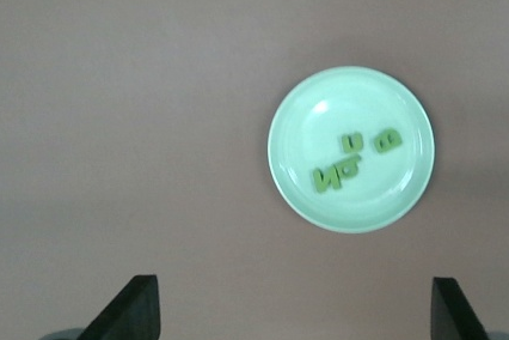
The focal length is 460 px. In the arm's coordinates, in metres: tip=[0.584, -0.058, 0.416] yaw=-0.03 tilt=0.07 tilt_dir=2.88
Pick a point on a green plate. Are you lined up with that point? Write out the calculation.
Green plate: at (350, 141)
Where the gripper would land: (338, 153)
Gap right in the picture: about 0.015 m
Gap up in the picture: about 0.014 m
Picture right, in the arm's axes = (cos(yaw), sin(yaw)) = (cos(-0.03), sin(-0.03)) = (1.000, -0.030)
Picture up, in the arm's axes = (-sin(yaw), cos(yaw)) = (0.030, 1.000)
Move = gap right * picture right + gap up * picture up = 0.015 * (1.000, -0.030) + 0.014 * (0.030, 1.000) = (0.015, 0.014) m
Goal = tip + move = (0.584, -0.058) + (0.015, 0.014) = (0.599, -0.044) m
Length of the move = sqrt(0.015^2 + 0.014^2) = 0.021 m
Lined up (within 0.02 m)? 0.021 >= 0.02, so no
